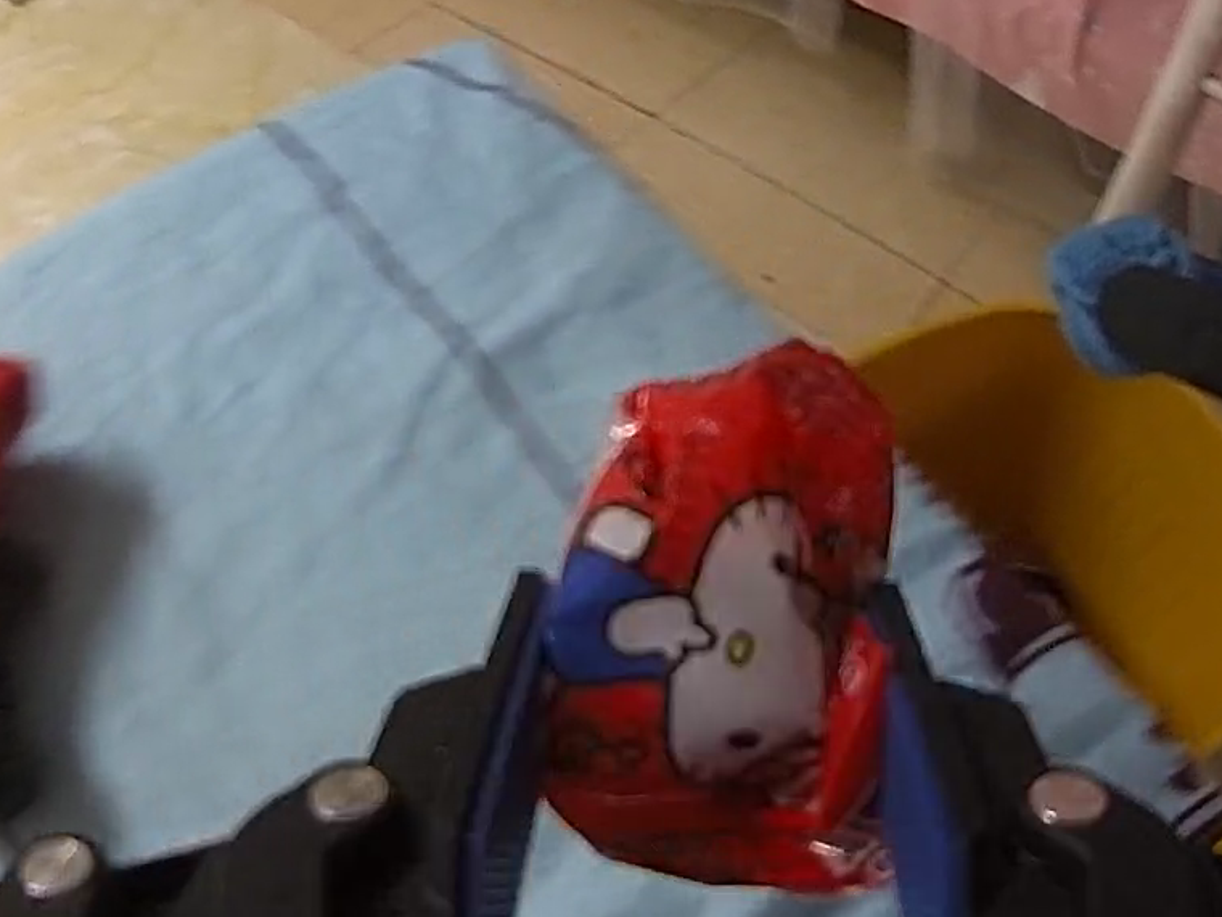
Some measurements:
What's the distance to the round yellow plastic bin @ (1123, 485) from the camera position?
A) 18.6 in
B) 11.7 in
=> A)
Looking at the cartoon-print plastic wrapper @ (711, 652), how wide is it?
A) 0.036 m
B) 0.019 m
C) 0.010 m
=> A)
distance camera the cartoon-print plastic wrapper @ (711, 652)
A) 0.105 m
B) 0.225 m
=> A)
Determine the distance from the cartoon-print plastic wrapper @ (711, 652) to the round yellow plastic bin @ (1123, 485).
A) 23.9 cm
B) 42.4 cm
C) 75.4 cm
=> B)
